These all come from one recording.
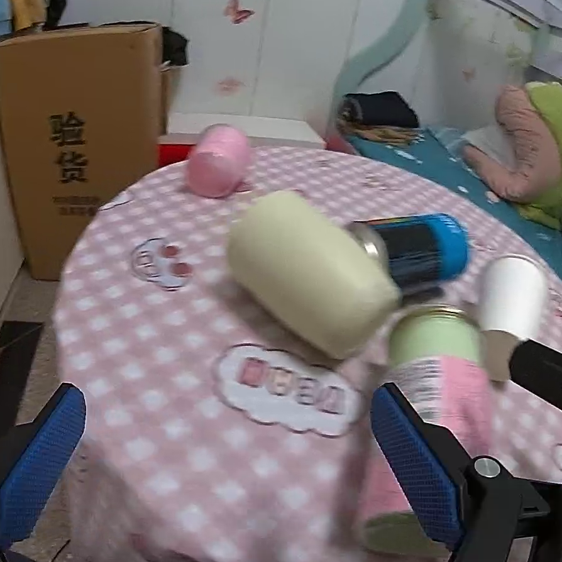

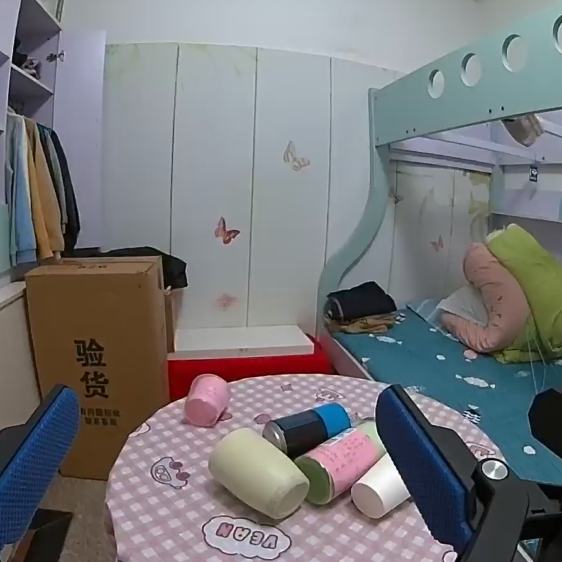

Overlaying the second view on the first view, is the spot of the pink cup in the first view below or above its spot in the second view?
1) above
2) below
1
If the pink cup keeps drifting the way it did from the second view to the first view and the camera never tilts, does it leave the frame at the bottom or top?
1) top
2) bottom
1
